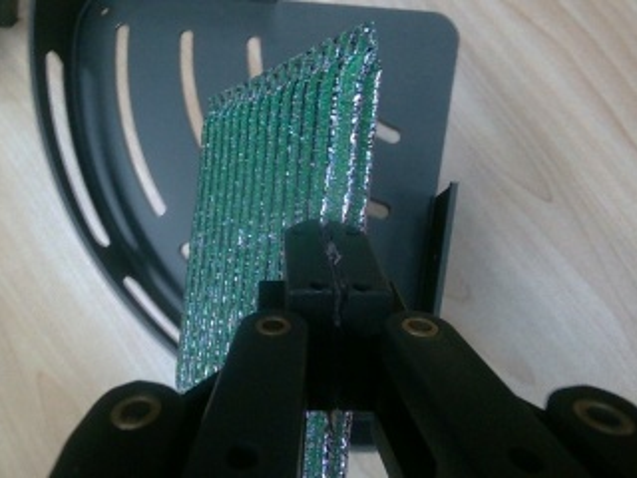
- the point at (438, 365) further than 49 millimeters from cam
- yes
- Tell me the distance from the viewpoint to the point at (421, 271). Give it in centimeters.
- ~22.9 centimeters
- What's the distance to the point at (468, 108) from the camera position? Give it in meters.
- ~0.235 meters
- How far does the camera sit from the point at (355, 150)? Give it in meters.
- ~0.109 meters
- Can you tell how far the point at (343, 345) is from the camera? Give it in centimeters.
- ~8.1 centimeters
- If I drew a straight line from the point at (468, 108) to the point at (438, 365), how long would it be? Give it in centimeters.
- ~20.0 centimeters
